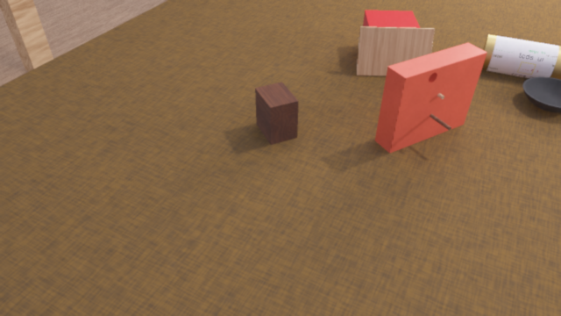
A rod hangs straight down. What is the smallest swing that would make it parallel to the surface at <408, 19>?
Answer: ~90 degrees
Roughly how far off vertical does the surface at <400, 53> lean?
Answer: ~18 degrees
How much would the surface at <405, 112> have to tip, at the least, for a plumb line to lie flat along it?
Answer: ~0 degrees
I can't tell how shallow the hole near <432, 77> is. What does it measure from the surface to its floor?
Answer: ~0.4 inches
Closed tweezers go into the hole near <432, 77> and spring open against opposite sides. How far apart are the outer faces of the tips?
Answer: ~0.6 inches
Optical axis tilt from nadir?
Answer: ~50 degrees
